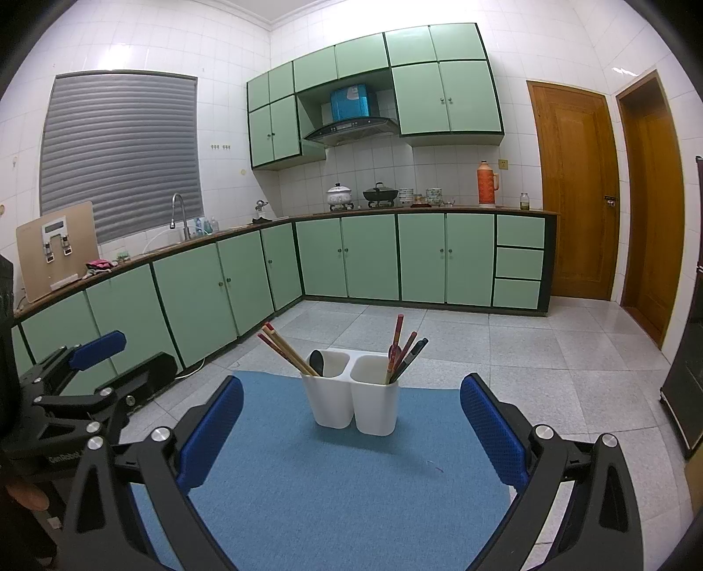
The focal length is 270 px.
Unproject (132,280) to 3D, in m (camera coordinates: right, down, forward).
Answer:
(-1.168, -0.103, 1.084)

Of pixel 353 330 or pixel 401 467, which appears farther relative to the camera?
pixel 353 330

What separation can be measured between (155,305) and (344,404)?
137.9 cm

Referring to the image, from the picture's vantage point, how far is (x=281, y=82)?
6.335ft

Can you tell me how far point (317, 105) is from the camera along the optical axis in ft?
7.42

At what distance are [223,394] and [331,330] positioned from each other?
183.7cm

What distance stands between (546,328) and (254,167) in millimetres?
3001

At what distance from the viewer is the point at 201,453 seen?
7.4cm

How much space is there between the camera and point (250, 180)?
8.037 ft

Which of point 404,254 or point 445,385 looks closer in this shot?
point 445,385

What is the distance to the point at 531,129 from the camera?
5.310 ft

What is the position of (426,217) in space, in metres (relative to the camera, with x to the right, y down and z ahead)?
(0.542, -0.591, 1.842)

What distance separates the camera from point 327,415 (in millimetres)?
420

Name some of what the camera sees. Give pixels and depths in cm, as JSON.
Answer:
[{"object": "spoon", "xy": [317, 363], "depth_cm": 43.7}]

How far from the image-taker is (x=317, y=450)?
1.266ft

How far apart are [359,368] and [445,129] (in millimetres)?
1930

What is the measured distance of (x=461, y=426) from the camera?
0.40 m

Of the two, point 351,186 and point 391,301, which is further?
point 351,186
